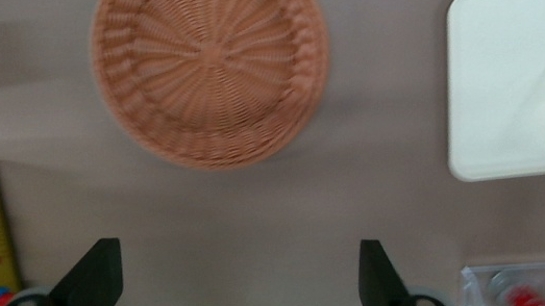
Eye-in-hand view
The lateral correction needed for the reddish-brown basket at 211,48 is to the left.
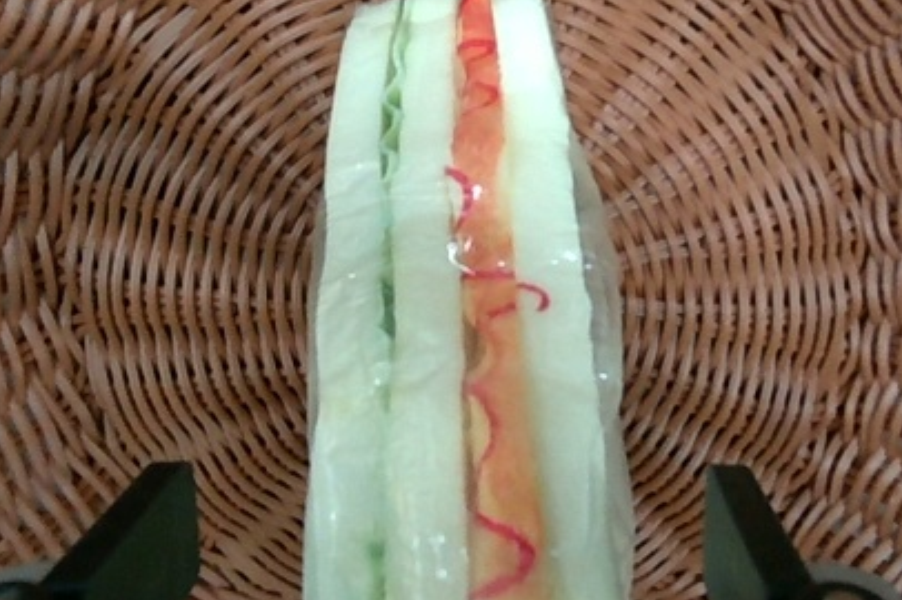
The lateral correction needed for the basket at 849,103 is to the right.
